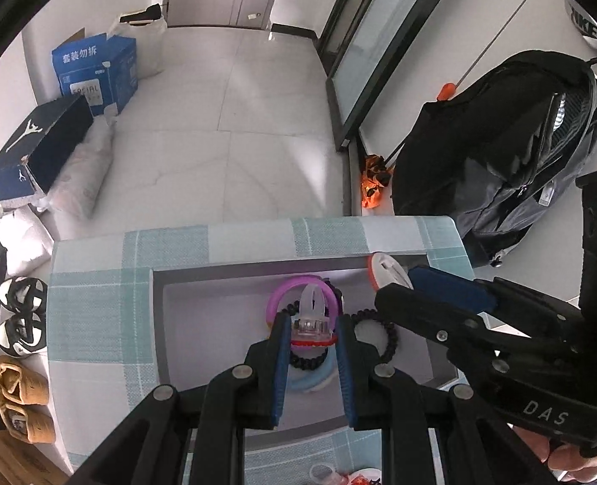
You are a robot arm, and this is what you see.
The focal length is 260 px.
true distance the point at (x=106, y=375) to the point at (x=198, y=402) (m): 0.131
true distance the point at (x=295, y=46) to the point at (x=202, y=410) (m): 1.957
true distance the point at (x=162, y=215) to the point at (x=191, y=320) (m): 0.582
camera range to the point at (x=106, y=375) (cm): 12.9
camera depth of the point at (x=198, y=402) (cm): 6.5
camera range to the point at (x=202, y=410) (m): 0.056
